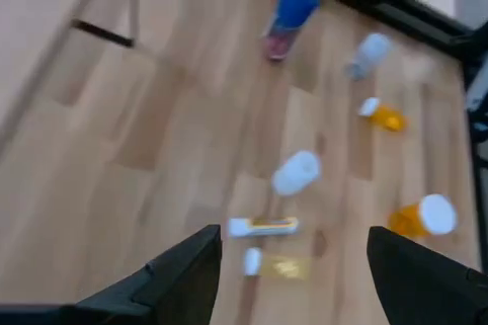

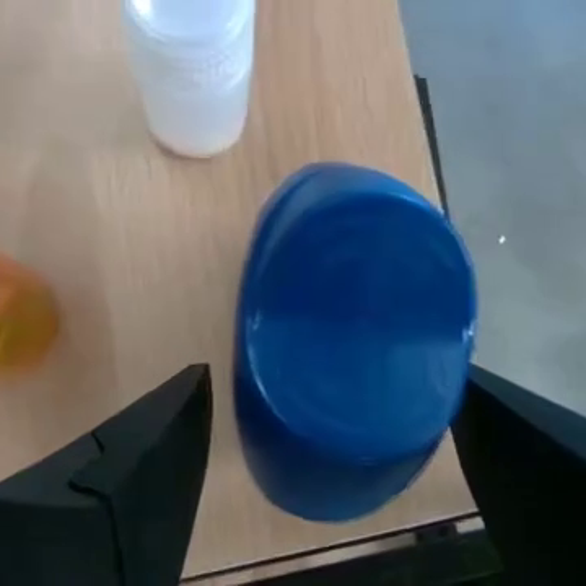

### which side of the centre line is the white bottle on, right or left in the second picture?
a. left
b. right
a.

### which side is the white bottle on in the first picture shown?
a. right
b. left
a.

